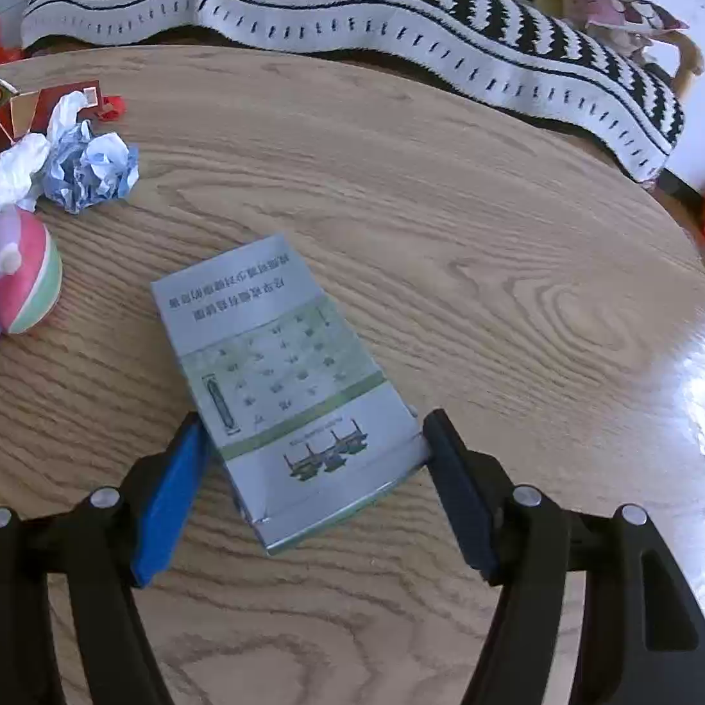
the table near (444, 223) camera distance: 190 mm
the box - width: 53 mm
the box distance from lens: 107 mm
